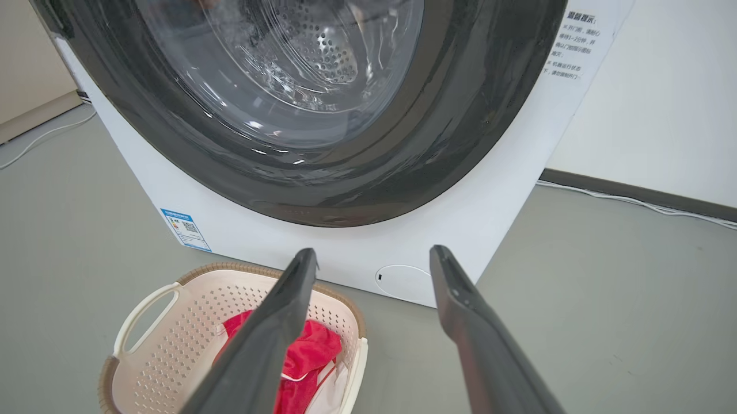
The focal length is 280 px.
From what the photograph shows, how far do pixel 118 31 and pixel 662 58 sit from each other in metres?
0.89

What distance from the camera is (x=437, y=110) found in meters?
0.24

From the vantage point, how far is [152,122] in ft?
1.14

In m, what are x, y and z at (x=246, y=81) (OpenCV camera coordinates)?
(-0.146, -0.151, 0.336)

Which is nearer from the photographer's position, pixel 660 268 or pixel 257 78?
pixel 257 78

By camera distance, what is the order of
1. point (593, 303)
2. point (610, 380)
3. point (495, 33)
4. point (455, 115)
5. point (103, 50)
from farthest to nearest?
point (593, 303), point (610, 380), point (103, 50), point (455, 115), point (495, 33)

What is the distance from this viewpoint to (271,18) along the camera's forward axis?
28.9 centimetres

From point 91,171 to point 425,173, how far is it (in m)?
1.04

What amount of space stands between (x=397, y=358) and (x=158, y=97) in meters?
0.51

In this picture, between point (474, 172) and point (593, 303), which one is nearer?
point (474, 172)

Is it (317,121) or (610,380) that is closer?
(317,121)

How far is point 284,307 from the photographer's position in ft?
0.26

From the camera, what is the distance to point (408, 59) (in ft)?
0.78

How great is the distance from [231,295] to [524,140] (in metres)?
0.48

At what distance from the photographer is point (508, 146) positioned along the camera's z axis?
0.28m

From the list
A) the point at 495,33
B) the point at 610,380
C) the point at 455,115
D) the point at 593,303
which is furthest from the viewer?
the point at 593,303

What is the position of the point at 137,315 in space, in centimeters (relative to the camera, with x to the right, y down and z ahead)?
(-29.7, 13.8, 35.4)

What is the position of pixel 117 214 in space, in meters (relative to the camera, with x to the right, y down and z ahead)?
(-0.637, 0.018, 0.701)

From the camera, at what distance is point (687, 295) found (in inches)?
21.79

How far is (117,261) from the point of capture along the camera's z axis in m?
0.60

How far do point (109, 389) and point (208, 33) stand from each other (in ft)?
1.39

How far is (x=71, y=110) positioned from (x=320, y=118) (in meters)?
1.39

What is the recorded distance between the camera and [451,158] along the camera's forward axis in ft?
0.86
